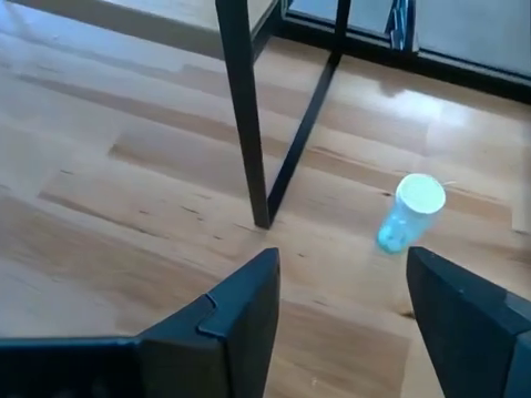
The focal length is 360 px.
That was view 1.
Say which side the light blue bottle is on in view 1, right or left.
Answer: right
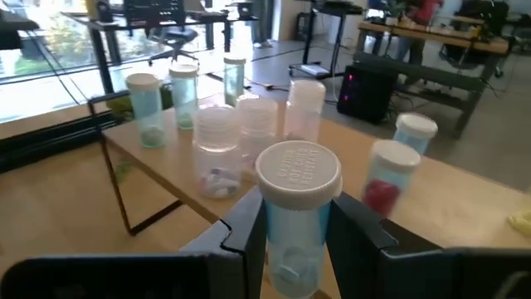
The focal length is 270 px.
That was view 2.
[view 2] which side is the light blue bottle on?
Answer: right
